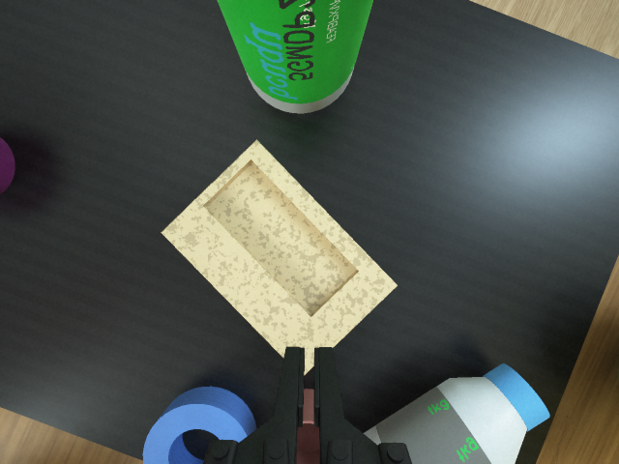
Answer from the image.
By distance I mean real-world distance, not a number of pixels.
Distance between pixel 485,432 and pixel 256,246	14 centimetres
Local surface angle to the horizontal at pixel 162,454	1°
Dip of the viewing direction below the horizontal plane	89°
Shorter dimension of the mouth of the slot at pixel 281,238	3 centimetres
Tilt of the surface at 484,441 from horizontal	18°
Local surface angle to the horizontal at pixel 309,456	85°
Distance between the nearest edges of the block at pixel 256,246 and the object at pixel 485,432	5 centimetres
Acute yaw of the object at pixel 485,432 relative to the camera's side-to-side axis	33°
